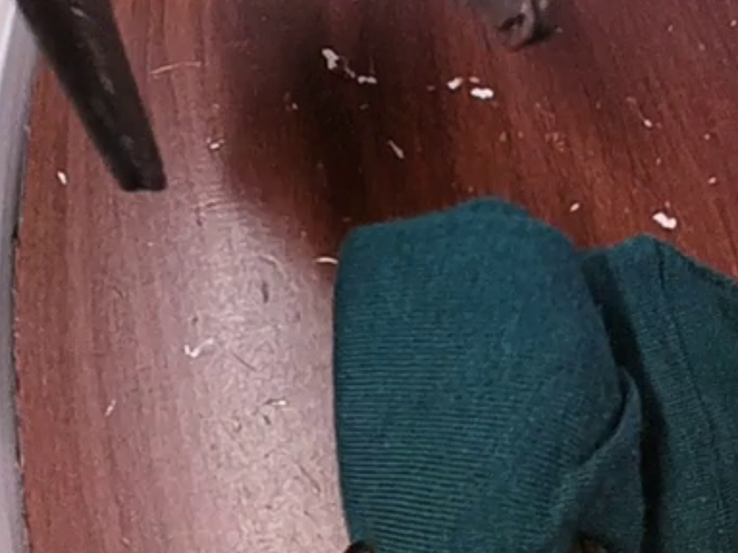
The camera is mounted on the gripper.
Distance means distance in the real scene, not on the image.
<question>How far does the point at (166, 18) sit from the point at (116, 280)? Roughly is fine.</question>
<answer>The real-world distance between the point at (116, 280) and the point at (166, 18) is approximately 8 centimetres.</answer>
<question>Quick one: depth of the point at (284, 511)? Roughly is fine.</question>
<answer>The image puts the point at (284, 511) at a depth of 12 centimetres.</answer>
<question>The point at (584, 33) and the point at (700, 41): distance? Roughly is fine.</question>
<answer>As the crow flies, the point at (584, 33) to the point at (700, 41) is 3 centimetres.</answer>
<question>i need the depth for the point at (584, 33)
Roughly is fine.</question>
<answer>The depth of the point at (584, 33) is 14 centimetres.</answer>
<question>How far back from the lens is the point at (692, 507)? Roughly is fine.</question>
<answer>The depth of the point at (692, 507) is 9 centimetres.</answer>
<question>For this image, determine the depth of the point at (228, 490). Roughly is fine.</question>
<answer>As far as I can tell, the point at (228, 490) is 13 centimetres from the camera.</answer>
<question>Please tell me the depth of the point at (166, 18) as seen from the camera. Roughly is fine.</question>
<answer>The camera is separated from the point at (166, 18) by 17 centimetres.</answer>
